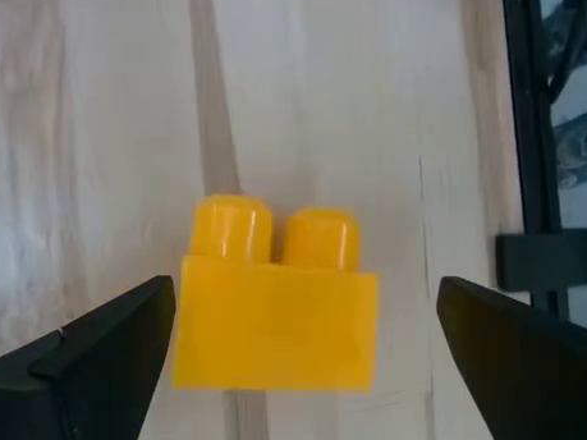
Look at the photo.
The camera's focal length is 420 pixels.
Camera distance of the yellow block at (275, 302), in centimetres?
12.2

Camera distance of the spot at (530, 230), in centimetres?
19.0

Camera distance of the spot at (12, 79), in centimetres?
13.5

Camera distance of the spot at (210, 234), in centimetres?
12.5

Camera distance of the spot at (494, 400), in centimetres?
8.7

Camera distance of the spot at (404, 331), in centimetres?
17.2

